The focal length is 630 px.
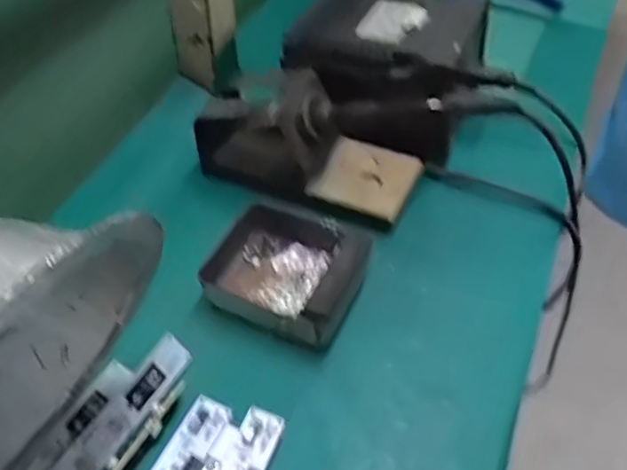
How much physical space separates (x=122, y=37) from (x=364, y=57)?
0.725 feet

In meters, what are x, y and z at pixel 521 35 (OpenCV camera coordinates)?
(0.240, -0.231, 0.725)

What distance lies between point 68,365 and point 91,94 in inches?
13.56

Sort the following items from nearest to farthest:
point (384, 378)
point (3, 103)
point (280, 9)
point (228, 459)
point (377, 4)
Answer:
point (228, 459), point (384, 378), point (377, 4), point (3, 103), point (280, 9)

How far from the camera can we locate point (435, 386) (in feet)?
1.254

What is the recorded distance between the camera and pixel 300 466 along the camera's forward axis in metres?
0.341

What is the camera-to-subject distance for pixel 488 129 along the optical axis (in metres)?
0.495

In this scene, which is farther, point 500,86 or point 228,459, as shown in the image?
point 500,86

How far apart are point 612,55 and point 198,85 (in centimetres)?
33.8

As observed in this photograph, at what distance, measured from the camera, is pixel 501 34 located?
0.744m

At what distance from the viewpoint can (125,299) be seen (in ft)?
1.091

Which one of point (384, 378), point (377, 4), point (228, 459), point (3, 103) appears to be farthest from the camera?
point (3, 103)

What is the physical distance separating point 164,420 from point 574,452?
0.952 meters

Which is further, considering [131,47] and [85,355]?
[131,47]

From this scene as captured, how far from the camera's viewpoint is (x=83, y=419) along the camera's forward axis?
34.8 centimetres

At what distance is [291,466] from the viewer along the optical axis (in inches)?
13.38

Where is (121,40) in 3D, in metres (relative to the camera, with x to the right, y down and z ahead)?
(-0.170, -0.172, 0.555)

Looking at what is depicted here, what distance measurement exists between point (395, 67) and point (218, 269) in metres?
0.199

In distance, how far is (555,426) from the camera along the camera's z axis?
107.6 centimetres

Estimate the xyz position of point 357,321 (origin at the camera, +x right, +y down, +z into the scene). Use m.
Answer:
(0.028, 0.054, 0.393)

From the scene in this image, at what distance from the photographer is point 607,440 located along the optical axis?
1.073m

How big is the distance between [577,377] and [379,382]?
768mm

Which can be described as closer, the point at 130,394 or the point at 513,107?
the point at 130,394
